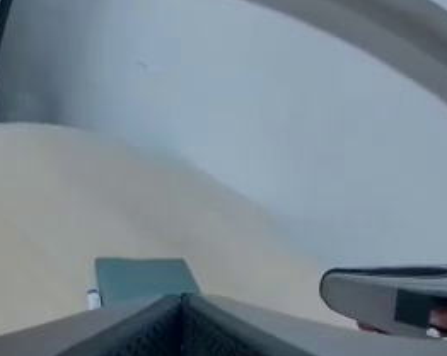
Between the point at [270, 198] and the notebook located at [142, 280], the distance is 615 mm.
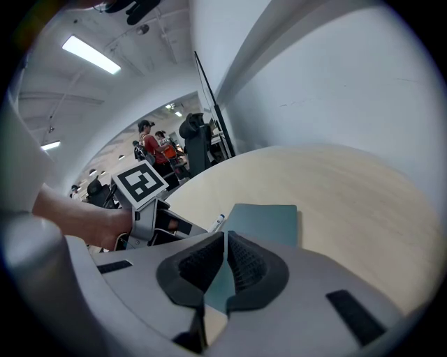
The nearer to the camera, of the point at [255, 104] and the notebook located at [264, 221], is the notebook located at [264, 221].
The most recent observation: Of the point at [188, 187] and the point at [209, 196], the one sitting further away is the point at [188, 187].
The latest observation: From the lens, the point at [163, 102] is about 2306 mm away.
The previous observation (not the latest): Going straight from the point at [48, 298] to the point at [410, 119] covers 979 mm.
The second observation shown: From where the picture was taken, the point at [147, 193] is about 124 mm away.
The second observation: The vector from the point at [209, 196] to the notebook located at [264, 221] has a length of 234 mm.
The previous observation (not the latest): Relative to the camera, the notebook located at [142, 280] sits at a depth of 359 mm.
